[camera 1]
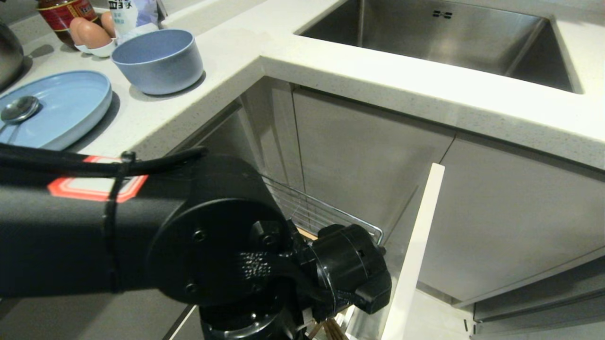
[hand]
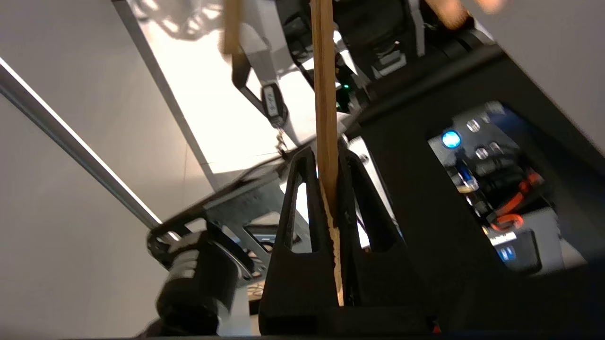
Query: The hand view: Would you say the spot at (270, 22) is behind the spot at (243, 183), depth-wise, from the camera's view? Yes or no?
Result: Yes
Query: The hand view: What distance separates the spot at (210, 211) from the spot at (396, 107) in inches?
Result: Best guess: 10.0 inches.
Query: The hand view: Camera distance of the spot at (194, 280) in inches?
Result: Looks like 14.2 inches.
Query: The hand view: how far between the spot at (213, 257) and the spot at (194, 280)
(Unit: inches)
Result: Around 1.5 inches, point to point.
